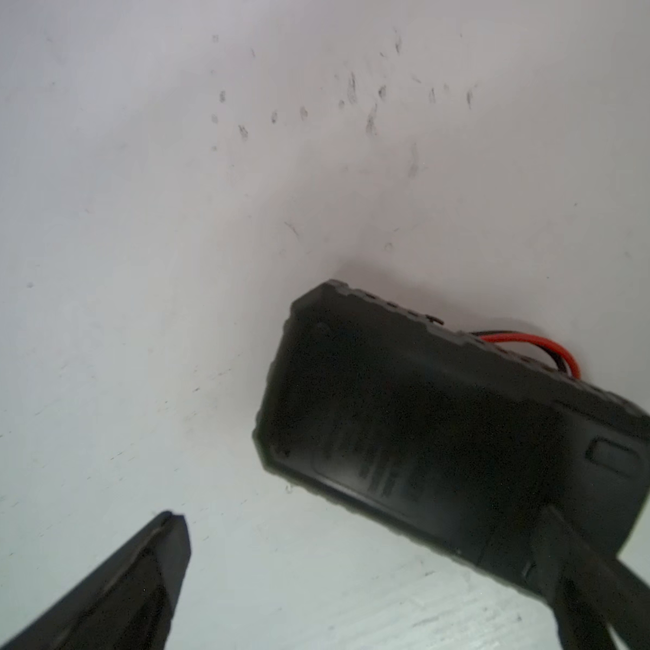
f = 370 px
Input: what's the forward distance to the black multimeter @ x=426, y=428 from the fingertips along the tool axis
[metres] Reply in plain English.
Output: The fingertips would draw even with the black multimeter @ x=426, y=428 after a forward move of 0.028 metres.
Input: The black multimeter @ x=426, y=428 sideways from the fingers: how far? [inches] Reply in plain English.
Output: Lining my fingers up with the black multimeter @ x=426, y=428 takes a sideways move of 0.8 inches to the right.
